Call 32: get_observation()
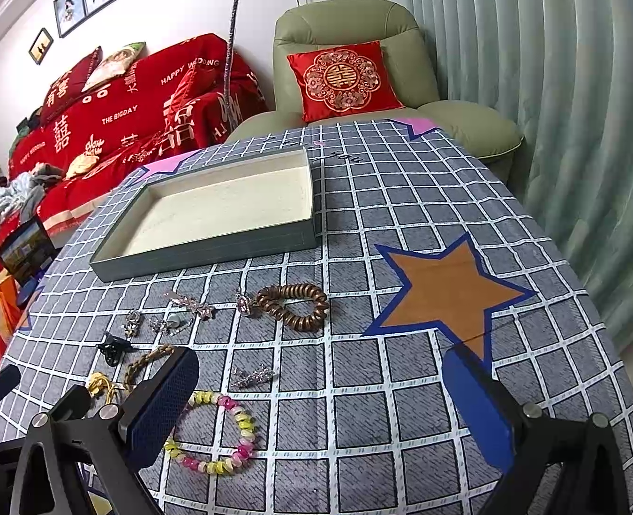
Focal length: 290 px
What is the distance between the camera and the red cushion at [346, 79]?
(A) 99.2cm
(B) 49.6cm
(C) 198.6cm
A
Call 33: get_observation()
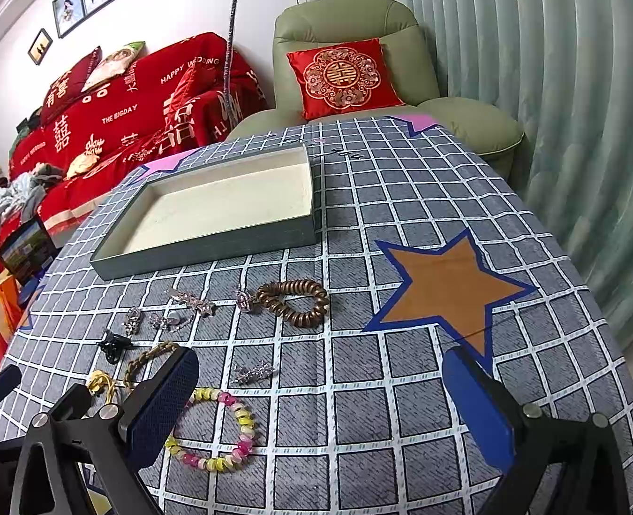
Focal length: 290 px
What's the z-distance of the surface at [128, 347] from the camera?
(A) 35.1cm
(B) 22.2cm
B
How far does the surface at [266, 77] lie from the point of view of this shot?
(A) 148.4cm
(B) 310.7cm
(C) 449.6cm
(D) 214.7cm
A
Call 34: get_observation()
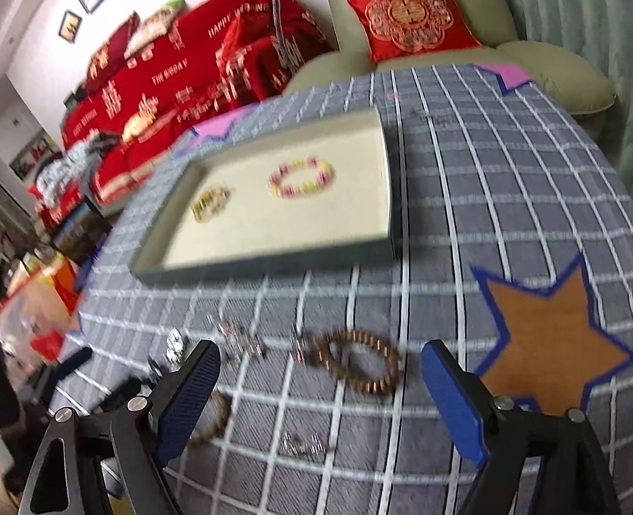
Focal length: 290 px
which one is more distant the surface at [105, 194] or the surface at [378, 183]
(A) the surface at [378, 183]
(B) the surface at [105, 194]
B
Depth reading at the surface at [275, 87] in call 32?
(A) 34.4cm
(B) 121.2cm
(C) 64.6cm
B
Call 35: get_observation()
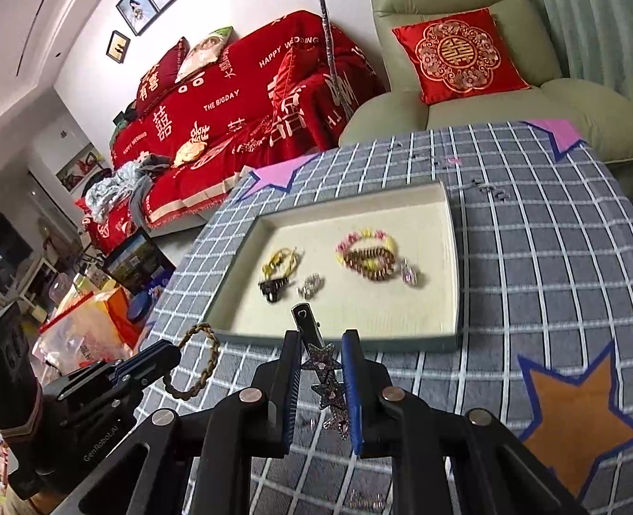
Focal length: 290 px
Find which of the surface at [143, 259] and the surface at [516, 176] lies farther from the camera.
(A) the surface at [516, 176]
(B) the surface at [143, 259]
B
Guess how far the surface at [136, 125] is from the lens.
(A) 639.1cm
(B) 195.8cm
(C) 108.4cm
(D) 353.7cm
B
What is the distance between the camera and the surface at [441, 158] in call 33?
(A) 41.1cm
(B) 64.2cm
A
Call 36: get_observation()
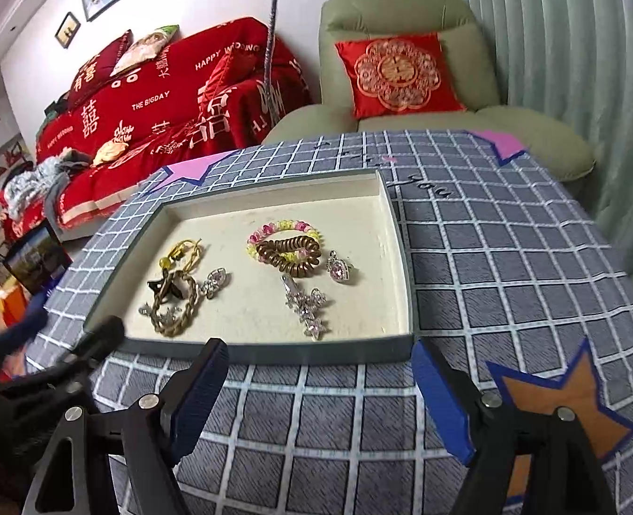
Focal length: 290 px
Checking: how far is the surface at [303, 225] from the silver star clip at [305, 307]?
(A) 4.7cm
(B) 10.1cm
B
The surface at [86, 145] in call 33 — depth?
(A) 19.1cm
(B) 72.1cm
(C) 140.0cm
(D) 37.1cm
C
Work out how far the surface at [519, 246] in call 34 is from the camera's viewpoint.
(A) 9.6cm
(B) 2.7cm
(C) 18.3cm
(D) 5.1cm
C
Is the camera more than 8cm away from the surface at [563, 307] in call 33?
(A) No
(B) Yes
B
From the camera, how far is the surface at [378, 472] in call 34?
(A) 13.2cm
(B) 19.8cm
A
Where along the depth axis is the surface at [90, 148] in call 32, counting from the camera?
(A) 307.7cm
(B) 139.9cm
B
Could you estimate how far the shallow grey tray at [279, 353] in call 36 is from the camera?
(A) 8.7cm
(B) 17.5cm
B
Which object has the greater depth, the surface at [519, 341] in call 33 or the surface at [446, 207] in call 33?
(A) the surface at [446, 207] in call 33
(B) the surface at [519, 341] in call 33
A
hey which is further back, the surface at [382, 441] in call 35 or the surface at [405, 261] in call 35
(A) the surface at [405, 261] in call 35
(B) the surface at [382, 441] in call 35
A
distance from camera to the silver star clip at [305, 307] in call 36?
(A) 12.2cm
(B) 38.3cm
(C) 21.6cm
C
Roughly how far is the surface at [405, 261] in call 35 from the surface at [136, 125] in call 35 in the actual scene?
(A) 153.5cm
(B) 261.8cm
B
